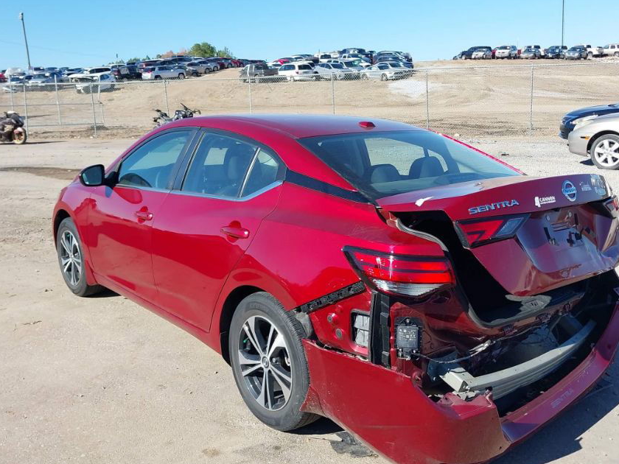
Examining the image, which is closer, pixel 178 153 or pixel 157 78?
pixel 178 153

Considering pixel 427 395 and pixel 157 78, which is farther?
pixel 157 78

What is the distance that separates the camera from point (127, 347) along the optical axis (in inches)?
195

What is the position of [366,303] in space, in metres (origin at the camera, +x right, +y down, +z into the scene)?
(0.26, 0.32, 2.96)

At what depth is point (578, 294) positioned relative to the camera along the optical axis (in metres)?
3.69

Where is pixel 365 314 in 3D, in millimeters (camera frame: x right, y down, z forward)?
(250, 372, 2985)

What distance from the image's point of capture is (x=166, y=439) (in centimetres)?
369

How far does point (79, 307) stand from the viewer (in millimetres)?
5792

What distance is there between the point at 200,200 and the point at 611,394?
2.80 m

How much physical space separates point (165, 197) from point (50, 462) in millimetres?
1809

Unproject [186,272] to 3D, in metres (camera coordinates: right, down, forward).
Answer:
(-0.78, 0.26, 4.23)

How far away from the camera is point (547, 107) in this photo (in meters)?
31.3

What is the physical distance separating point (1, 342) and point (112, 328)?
2.61 ft

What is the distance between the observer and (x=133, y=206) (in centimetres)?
487

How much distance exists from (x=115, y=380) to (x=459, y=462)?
2446 millimetres

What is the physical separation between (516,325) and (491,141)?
1557 cm

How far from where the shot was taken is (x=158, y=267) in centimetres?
456

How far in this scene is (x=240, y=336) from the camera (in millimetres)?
3836

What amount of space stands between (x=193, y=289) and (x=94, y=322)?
166cm

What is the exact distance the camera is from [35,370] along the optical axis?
459 cm

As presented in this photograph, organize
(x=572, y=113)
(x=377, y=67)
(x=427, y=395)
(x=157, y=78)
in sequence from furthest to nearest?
(x=157, y=78), (x=377, y=67), (x=572, y=113), (x=427, y=395)

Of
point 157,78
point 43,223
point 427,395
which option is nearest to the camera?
point 427,395

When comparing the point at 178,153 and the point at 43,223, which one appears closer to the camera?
the point at 178,153
